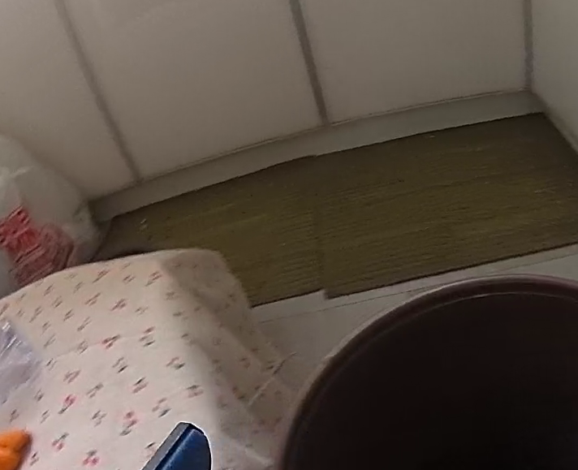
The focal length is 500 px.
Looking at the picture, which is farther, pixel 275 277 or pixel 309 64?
pixel 309 64

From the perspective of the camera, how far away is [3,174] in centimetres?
80.5

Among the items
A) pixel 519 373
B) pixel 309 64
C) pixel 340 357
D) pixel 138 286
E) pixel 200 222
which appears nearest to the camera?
pixel 340 357

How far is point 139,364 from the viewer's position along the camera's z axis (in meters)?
0.376

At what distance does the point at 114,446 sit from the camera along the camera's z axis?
0.324 m

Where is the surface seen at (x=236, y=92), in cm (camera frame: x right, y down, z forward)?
(-10.4, -25.8, 89.4)

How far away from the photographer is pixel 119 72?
0.858m

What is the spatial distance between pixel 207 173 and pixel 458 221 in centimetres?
52.0

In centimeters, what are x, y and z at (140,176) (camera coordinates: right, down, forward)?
(-31.1, -12.3, 100.8)

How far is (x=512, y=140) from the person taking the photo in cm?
87.7

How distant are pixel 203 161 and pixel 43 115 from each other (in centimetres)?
35.4

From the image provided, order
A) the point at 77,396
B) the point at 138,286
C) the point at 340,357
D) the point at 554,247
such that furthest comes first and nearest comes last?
the point at 554,247 > the point at 138,286 > the point at 77,396 > the point at 340,357

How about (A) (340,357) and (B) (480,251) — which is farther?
(B) (480,251)

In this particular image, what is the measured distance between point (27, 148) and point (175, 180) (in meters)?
0.341

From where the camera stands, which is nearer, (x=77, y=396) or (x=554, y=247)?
(x=77, y=396)

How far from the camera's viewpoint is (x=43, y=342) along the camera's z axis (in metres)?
0.441

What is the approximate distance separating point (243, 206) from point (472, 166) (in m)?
0.432

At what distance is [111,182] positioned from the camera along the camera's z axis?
1.014 m

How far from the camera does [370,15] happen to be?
794 millimetres

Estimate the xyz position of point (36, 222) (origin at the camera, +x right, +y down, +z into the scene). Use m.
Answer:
(-0.486, -0.035, 0.871)

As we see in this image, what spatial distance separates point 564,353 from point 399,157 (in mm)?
689

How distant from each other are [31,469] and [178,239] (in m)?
0.644

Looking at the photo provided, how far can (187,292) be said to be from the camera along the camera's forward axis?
45.9 cm
